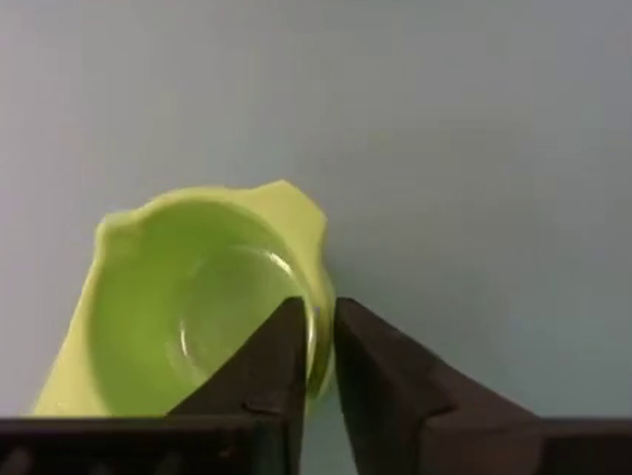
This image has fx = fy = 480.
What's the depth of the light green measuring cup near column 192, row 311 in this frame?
The camera is 0.134 m from the light green measuring cup near column 192, row 311.
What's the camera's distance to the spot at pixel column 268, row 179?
Approximately 0.152 m.
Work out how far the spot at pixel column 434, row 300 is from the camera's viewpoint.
It's about 0.134 m away.
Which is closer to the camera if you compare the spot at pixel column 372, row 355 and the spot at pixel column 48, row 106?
the spot at pixel column 372, row 355
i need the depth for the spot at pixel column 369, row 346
0.081 m from the camera.
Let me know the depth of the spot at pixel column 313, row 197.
It's roughly 0.148 m from the lens.
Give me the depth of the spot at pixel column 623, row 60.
Roughly 0.135 m from the viewpoint.
